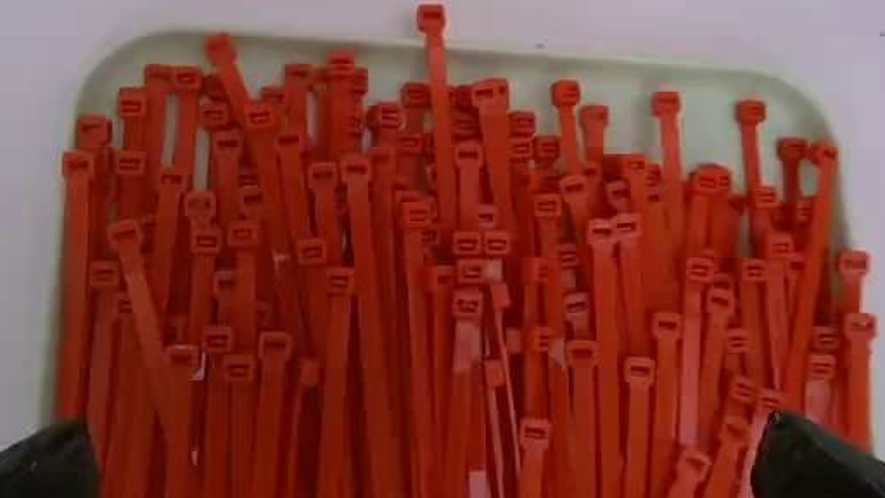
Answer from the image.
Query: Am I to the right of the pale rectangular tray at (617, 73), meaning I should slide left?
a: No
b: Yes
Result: a
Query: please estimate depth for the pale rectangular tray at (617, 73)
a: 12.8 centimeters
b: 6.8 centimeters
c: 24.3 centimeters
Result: c
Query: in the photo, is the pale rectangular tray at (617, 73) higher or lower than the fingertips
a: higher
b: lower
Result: a
